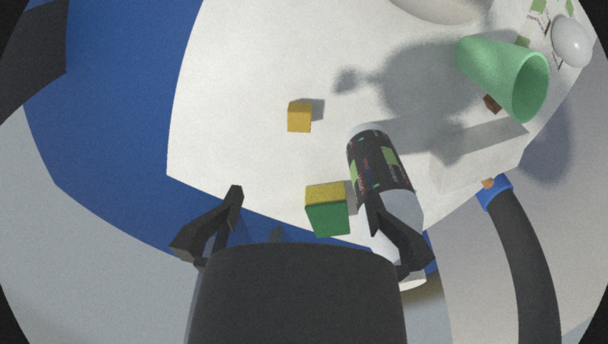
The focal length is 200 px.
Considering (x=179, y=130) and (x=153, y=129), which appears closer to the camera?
(x=179, y=130)

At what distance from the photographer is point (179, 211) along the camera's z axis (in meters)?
2.055

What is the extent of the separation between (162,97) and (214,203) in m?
1.148

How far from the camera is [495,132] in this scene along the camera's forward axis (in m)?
0.177

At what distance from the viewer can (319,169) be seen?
0.267 m

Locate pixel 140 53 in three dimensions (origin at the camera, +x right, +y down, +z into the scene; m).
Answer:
(-1.073, -0.780, 0.849)

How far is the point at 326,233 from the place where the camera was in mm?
307

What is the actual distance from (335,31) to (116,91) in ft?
5.914

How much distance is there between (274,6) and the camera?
0.134 m

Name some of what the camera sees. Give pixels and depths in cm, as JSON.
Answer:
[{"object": "box", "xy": [475, 153], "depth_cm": 17.9}, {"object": "sponge", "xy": [328, 209], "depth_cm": 26.1}, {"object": "cylinder", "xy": [487, 183], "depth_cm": 24.5}, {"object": "block", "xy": [299, 117], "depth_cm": 18.8}, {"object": "bottle", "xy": [392, 185], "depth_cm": 14.5}, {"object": "cup", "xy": [499, 77], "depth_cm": 8.9}]

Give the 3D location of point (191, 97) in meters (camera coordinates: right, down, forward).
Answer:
(-0.129, -0.086, 0.194)

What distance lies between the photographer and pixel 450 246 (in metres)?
0.553

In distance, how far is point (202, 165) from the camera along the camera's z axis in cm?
26.7

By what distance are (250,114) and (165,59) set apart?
1.248 meters

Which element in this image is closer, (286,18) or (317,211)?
(286,18)

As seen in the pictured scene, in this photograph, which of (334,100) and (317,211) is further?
(317,211)

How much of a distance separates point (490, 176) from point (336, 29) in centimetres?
28.2

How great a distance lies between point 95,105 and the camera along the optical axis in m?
1.047
